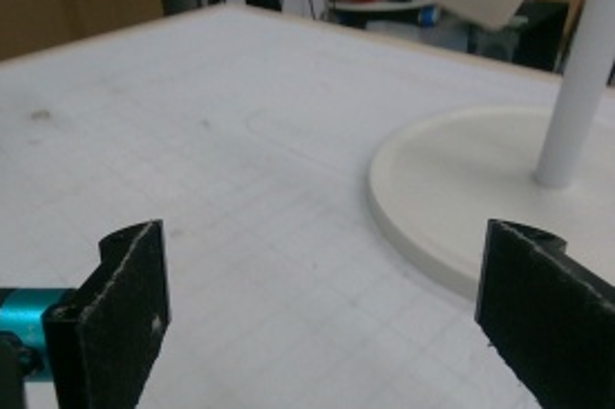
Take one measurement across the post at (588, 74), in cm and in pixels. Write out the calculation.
Actual size ≈ 2.0 cm
Opposite edges: (567, 67), (607, 81)
Apparent size = √((607 - 567)² + (81 - 67)²) = 42 px
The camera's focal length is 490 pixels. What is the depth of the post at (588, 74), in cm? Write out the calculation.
Distance = focal length × actual size / apparent size = 490 × 2.0 / 42 = 23.3 cm
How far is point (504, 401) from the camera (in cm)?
18.1
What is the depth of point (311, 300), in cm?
22.9
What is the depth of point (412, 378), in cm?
19.2
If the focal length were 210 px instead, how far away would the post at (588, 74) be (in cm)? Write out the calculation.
Distance = focal length × actual size / apparent size = 210 × 2.0 / 42 = 10.0 cm
